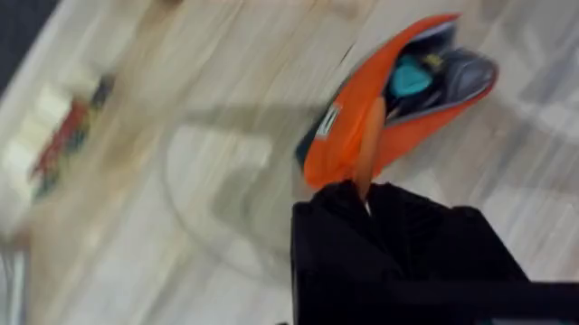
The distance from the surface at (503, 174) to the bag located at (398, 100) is 18 cm.
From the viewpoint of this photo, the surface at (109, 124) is 39 cm away.
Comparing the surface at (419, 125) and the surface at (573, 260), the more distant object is the surface at (573, 260).
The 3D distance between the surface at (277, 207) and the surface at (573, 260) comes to 39 cm.
